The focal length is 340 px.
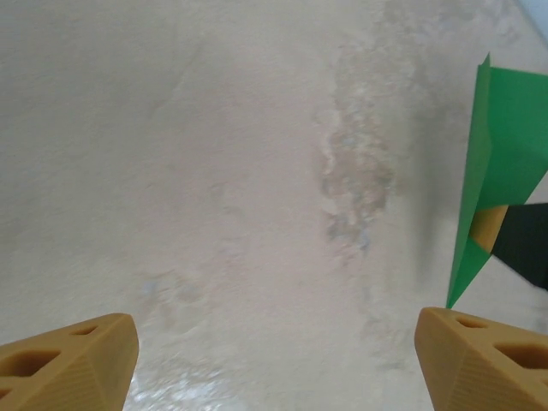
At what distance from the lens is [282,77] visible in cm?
21.7

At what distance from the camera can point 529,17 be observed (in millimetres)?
500

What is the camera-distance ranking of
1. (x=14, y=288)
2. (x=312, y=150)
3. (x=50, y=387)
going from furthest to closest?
(x=312, y=150)
(x=14, y=288)
(x=50, y=387)

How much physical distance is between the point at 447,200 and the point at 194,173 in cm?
26.4

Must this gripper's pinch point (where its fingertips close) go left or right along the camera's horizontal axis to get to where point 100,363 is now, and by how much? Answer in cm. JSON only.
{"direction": "left", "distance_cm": 4.0}

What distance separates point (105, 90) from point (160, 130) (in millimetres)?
30

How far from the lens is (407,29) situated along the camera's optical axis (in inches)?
12.07

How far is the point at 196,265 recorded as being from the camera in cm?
17.6

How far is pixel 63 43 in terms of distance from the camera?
14.7cm

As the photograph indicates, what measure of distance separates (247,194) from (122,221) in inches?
2.78

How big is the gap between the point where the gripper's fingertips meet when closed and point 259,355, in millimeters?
115

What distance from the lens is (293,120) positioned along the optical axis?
220mm

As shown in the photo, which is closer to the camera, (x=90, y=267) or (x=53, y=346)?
(x=53, y=346)

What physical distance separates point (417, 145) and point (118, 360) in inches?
11.62

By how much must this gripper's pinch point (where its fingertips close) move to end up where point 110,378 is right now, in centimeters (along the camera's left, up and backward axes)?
(4.0, -0.9, 1.3)

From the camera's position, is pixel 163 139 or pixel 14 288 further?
pixel 163 139

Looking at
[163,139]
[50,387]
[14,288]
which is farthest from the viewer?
[163,139]

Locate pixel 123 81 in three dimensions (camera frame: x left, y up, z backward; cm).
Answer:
(7.1, 5.9, -16.0)

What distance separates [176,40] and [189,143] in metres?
0.06

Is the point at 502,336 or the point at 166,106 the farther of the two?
the point at 166,106

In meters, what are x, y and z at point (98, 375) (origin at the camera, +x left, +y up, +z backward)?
(0.040, -0.040, -0.076)

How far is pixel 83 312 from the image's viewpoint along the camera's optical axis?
14.5 centimetres

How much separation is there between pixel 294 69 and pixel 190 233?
0.425 ft

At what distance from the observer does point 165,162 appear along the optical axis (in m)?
0.17

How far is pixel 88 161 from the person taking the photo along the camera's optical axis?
0.15m

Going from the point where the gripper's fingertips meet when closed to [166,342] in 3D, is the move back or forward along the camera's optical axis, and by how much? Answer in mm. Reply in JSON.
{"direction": "forward", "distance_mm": 71}

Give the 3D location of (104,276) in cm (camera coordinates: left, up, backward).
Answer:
(7.5, -3.3, -15.0)
